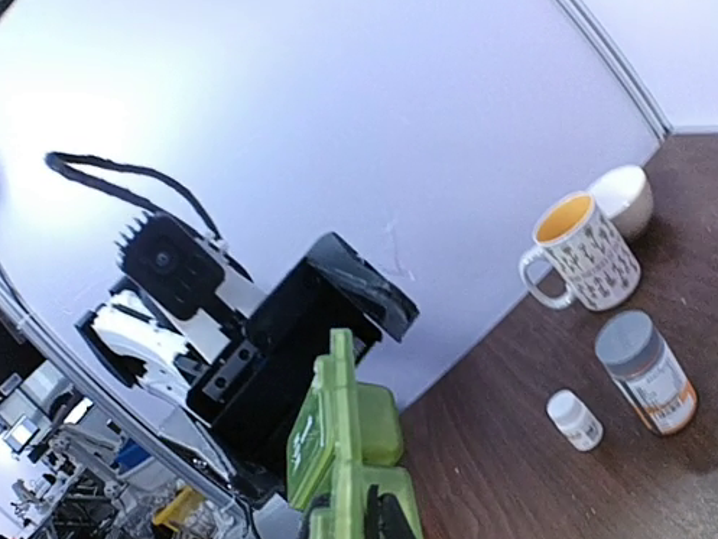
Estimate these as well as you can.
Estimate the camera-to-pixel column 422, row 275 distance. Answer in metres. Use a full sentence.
Seen from the camera, pixel column 422, row 275 lies at a depth of 0.754 m.

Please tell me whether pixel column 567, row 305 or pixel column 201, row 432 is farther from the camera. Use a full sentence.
Ranking pixel column 567, row 305 and pixel column 201, row 432 by depth, the farther comes out as pixel column 567, row 305.

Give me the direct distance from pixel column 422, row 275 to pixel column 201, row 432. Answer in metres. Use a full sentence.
Going straight from pixel column 422, row 275 to pixel column 201, row 432 covers 0.578 m.

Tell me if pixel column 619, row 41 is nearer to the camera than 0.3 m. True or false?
False.

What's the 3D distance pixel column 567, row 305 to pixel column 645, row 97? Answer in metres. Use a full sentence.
The distance from pixel column 567, row 305 to pixel column 645, row 97 is 0.418 m.

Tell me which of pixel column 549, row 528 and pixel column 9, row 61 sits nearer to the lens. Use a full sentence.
When pixel column 549, row 528 and pixel column 9, row 61 are compared by distance to the camera, the closer is pixel column 549, row 528.

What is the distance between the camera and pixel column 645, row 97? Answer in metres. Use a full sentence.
In camera coordinates, pixel column 645, row 97 has a depth of 0.713 m.

